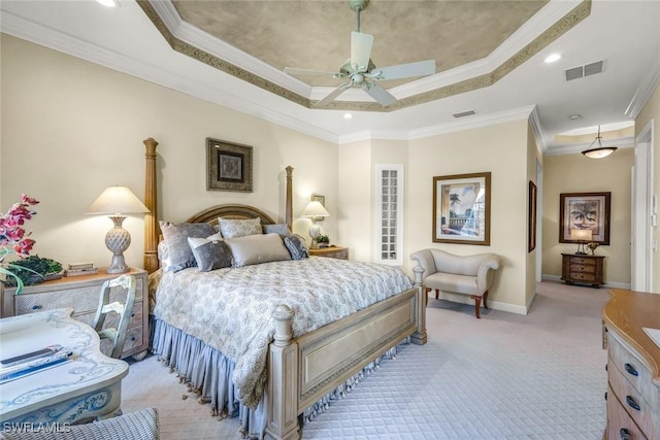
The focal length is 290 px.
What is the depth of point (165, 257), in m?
2.963
